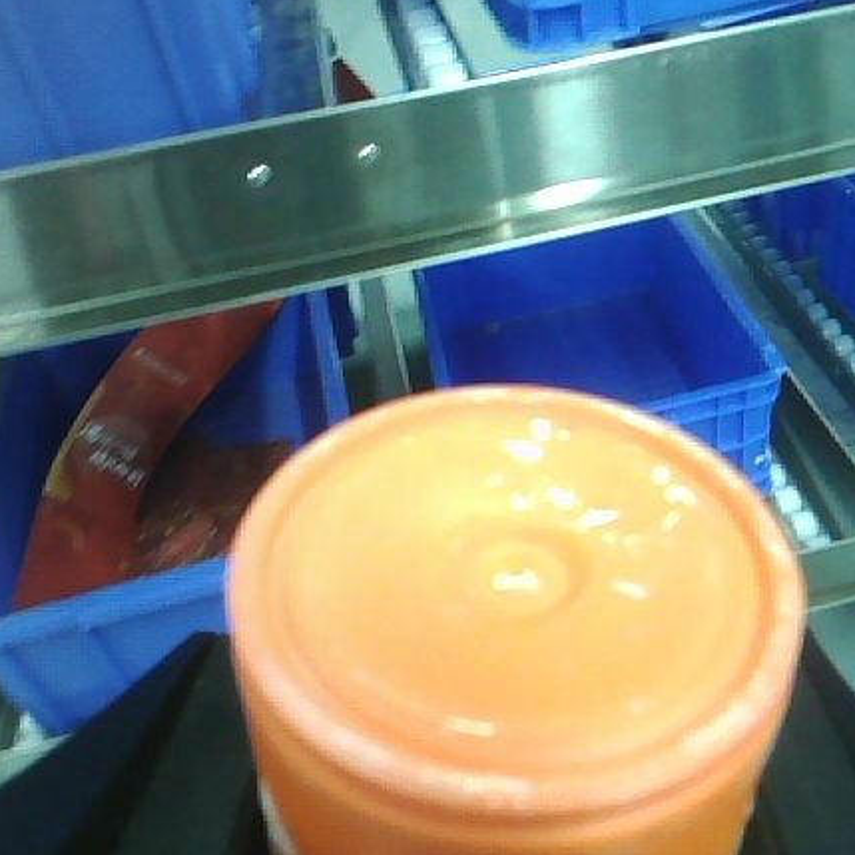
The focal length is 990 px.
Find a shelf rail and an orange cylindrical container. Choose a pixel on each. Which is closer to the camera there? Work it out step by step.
Shelf rail: pixel (469, 168), depth ~ 53.3 cm
Orange cylindrical container: pixel (517, 578), depth ~ 8.7 cm
Compare the depths: 8.7 < 53.3
Answer: orange cylindrical container
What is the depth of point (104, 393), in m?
1.126
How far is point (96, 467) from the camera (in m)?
1.142
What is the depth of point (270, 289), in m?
0.536
